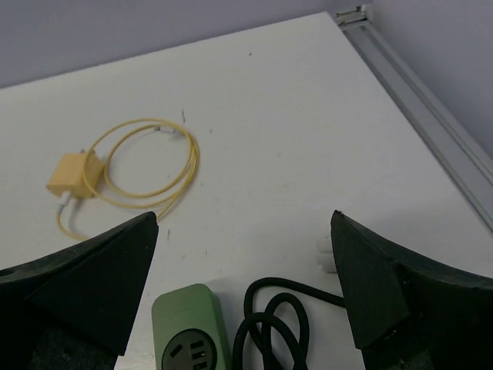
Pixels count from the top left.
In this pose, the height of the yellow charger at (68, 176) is 0.03 meters.
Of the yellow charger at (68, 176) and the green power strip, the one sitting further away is the yellow charger.
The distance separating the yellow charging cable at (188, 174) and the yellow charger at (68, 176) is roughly 0.12 meters.
